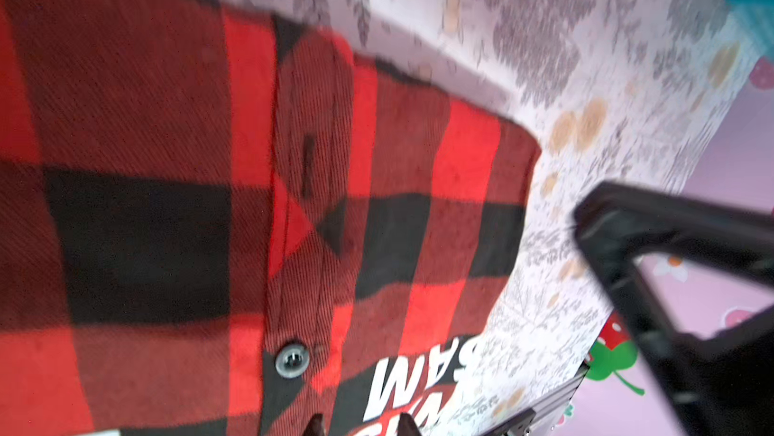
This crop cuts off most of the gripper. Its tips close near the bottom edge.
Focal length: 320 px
Say whether the shirt seen at column 223, row 218 is less than 2 in from the pincer tips. Answer in JSON.
Answer:
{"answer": false}
